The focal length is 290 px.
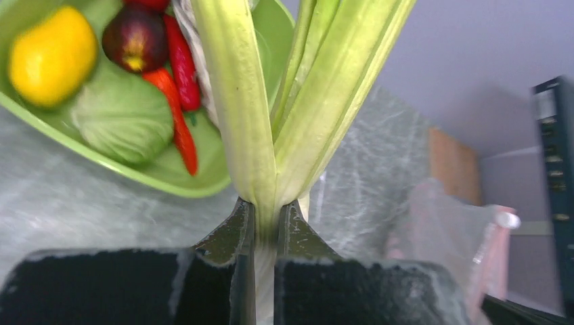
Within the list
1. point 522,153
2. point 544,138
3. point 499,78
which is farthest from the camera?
point 522,153

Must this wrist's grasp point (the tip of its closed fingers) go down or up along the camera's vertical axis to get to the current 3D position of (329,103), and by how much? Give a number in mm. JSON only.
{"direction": "up", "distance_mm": 40}

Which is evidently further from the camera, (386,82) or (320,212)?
(386,82)

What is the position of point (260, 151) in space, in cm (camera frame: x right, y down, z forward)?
(-0.9, -0.5, 10.9)

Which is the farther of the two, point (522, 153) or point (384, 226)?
point (522, 153)

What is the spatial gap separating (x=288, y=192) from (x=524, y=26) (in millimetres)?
613

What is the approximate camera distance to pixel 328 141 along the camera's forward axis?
117 millimetres

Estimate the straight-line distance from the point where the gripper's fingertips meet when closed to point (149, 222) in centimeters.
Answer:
27.7

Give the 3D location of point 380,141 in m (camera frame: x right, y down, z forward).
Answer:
(0.209, -0.050, 0.651)

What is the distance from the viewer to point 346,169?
573 millimetres

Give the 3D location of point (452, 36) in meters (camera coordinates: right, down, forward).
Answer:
(0.314, -0.241, 0.547)

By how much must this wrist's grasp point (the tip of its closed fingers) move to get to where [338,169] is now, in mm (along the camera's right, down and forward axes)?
(105, -7, 411)

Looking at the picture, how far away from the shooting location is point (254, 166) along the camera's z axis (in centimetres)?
11.1

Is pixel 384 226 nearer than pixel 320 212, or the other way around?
pixel 320 212

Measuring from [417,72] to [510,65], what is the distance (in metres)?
0.17

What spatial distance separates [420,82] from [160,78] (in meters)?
0.56

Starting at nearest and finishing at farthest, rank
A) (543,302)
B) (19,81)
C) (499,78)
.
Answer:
(19,81)
(499,78)
(543,302)

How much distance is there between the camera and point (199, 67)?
0.39 metres

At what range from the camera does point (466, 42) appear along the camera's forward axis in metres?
0.55

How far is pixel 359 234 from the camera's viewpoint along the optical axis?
0.55 m

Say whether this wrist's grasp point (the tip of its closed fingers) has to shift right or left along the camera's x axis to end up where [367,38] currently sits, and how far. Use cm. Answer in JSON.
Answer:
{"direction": "right", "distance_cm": 3.4}

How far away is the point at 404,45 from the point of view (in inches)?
23.07

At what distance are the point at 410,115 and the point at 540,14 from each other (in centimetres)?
31.0

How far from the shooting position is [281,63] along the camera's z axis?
0.47 metres

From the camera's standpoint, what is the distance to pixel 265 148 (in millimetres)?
109

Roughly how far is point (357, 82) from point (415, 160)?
26.31 inches

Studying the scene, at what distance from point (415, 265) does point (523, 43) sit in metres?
0.69
